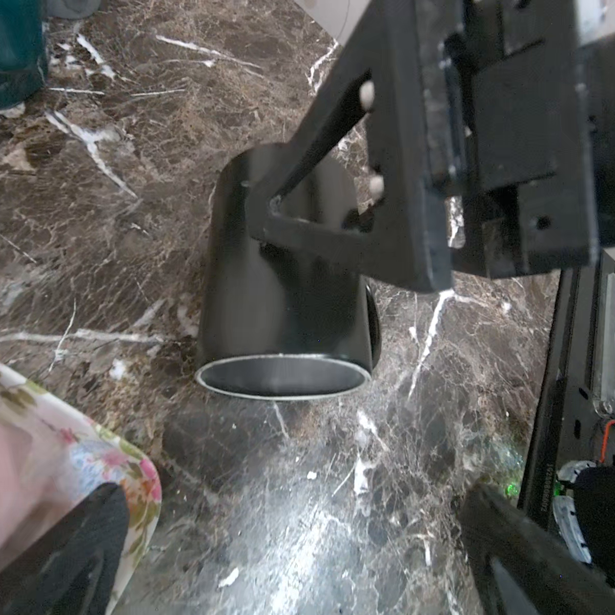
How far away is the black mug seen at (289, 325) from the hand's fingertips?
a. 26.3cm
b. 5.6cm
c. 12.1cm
b

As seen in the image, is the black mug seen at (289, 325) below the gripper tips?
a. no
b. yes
a

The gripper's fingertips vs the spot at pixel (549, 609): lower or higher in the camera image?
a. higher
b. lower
a

